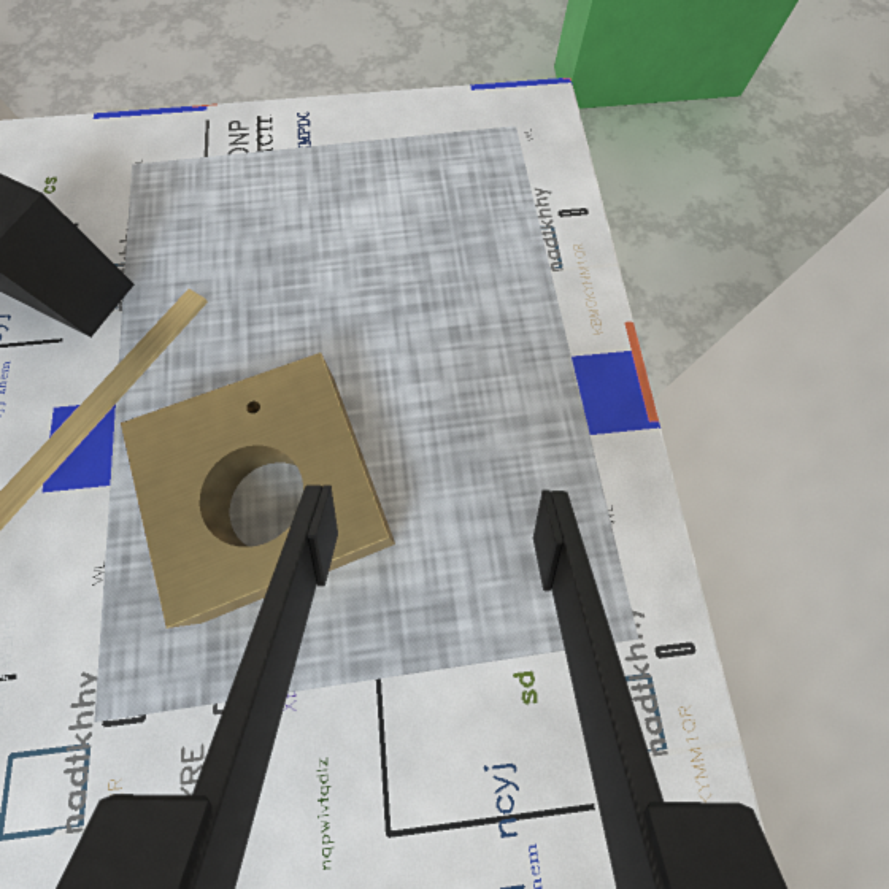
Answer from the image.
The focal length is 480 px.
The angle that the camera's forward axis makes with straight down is 17 degrees.
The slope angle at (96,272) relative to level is 90 degrees.
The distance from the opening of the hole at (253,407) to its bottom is 8 millimetres.
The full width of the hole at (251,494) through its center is 40 millimetres.
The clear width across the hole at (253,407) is 6 millimetres.
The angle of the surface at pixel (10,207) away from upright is 89 degrees.
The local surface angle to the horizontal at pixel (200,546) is 0 degrees.
